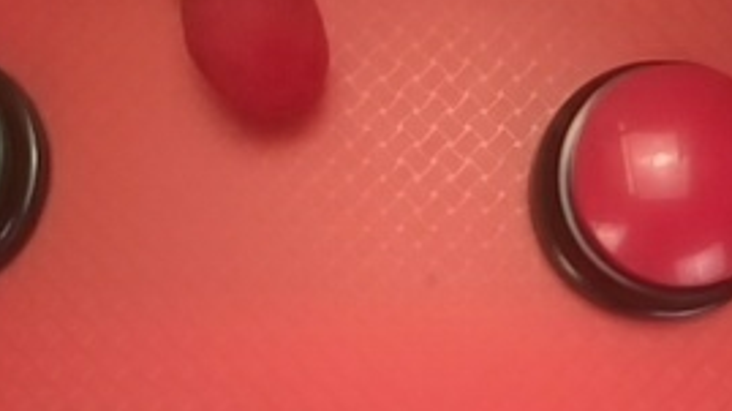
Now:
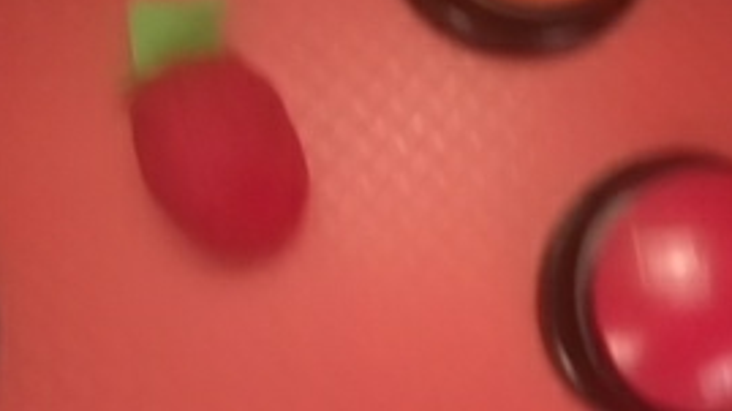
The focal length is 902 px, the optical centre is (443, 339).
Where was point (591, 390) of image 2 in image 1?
[575, 273]
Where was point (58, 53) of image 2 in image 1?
out of view
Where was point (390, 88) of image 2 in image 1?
out of view
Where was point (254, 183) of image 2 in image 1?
[280, 49]
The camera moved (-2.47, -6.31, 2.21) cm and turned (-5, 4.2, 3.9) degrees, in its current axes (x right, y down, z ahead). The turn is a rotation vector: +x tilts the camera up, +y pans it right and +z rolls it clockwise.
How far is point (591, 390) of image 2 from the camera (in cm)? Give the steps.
Same point in image 1: (575, 273)
Lens distortion: small
With the camera's turn undone = (575, 273) rotated by (5, -4.2, -3.9) degrees = (502, 187)
Disparity in y = 187 - 390 = -203 px
Pixels from centre = 187 - 339 = -152 px
Depth = (focal length * move down - pixels from centre * move ahead) / disparity = (902 * (-6.31) - (-152) * 2.21) / (-203) = (-5691.62 - (-335.92)) / (-203) = -5355.7 / (-203) = 26.4 cm
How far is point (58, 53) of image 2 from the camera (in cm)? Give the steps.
Same point in image 1: out of view, so can't triangulate
Depth ≈ 25.0 cm
